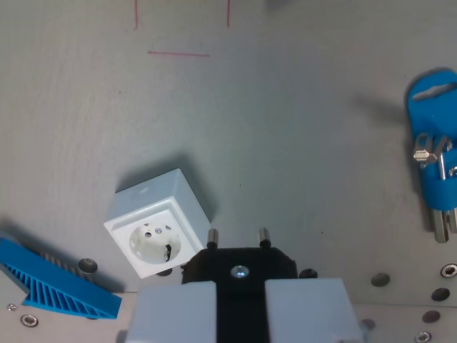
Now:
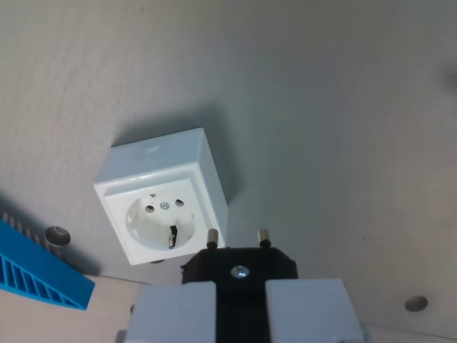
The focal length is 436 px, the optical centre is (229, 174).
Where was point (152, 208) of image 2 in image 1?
[149, 234]
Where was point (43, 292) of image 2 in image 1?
[82, 309]
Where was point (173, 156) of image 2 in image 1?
[157, 194]
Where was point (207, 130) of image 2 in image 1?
[183, 169]
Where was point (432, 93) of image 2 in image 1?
[343, 116]
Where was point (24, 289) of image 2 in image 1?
[68, 309]
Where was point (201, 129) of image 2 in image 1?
[178, 170]
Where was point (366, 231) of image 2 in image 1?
[323, 226]
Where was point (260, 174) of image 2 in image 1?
[230, 195]
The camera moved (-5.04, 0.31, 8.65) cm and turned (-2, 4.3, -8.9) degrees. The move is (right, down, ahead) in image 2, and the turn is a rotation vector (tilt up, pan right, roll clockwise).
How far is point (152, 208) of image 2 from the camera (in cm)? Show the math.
Same point in image 1: (149, 234)
Lens distortion: small
Without the rotation = (149, 234) rotated by (2, -4.3, 8.9) degrees = (108, 204)
Disparity in x = 108 - 152 = -44 px
Pixels from centre = 108 - 229 = -121 px
Depth = (focal length · move right - pixels from centre · move ahead) / disparity = (436 · (-5.04) - (-121) · 8.65) / (-44) = (-2197.44 - (-1046.65)) / (-44) = -1150.79 / (-44) = 26.2 cm
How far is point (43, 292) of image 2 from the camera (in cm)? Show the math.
Same point in image 1: (82, 309)
Lens distortion: small
Without the rotation = (82, 309) rotated by (2, -4.3, 8.9) degrees = (28, 269)
Disparity in y = 269 - 292 = -23 px
Pixels from centre = 269 - 174 = 95 px
Depth = (focal length · move down - pixels from centre · move ahead) / disparity = (436 · 0.31 - 95 · 8.65) / (-23) = (135.16 - 821.75) / (-23) = -686.59 / (-23) = 29.9 cm
